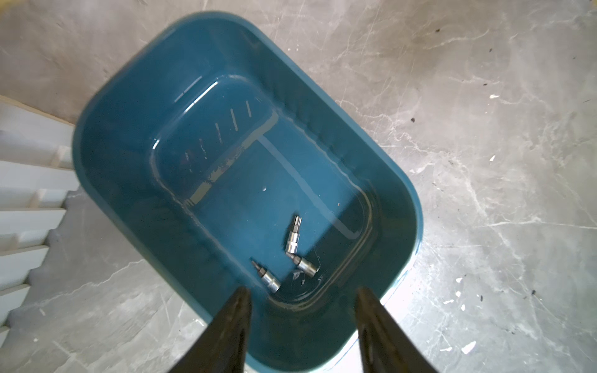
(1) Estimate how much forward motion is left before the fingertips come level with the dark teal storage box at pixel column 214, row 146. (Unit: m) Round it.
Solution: 0.14 m more.
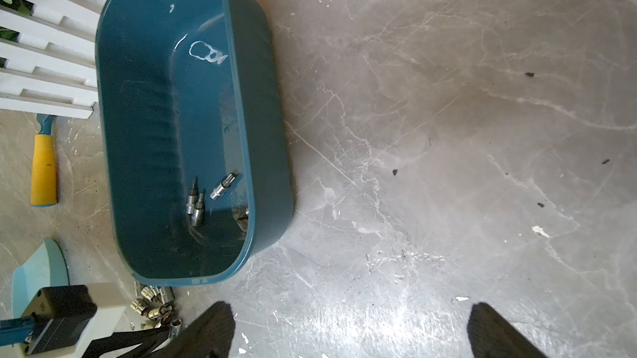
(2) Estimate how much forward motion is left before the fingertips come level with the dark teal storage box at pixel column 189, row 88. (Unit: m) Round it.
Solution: 0.23 m more.
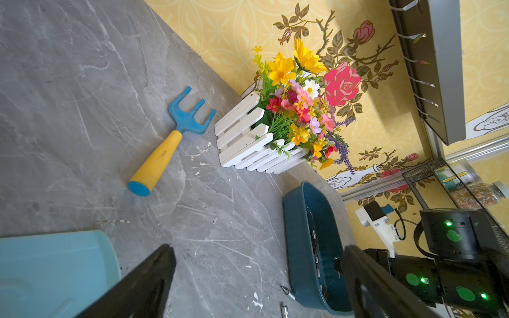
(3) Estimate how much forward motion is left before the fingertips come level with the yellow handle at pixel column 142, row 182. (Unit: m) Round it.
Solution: 0.10 m more.
